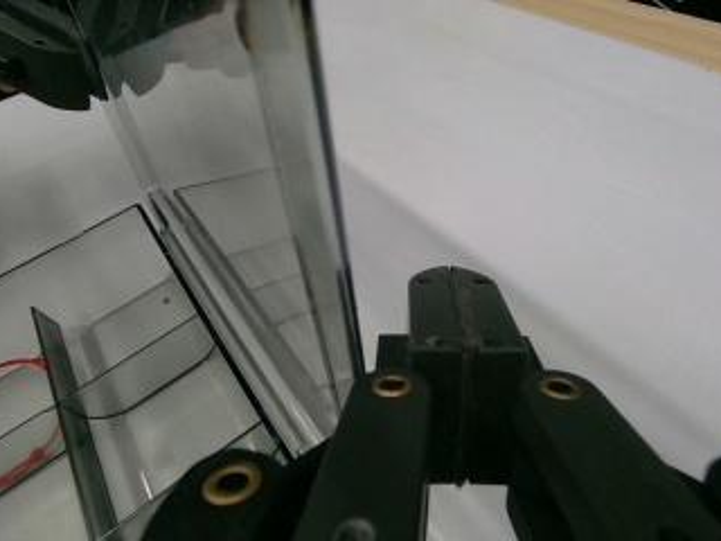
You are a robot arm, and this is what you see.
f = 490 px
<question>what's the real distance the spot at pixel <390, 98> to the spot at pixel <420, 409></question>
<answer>About 293 mm.</answer>
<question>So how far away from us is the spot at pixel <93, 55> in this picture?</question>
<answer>About 187 mm.</answer>
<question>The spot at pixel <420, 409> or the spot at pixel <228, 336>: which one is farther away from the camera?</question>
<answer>The spot at pixel <228, 336>.</answer>
